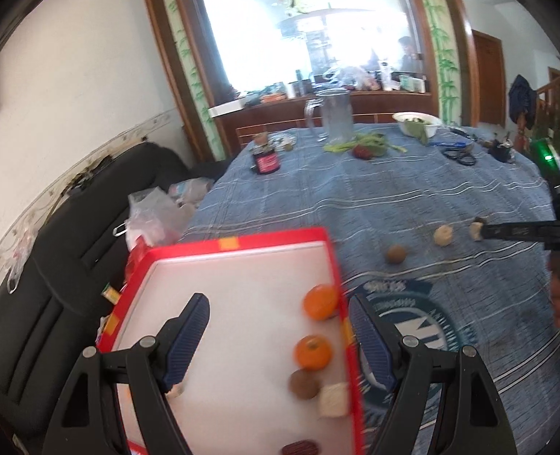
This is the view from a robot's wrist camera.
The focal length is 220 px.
The spot at [351, 113] and the spot at [111, 196]: which one is nearer to the camera?
Answer:
The spot at [351, 113].
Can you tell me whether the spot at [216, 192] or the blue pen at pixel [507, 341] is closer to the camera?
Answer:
No blue pen in view.
Point to a brown round fruit, then give the depth in centimetres.
Answer:
[304, 384], 13.6 cm
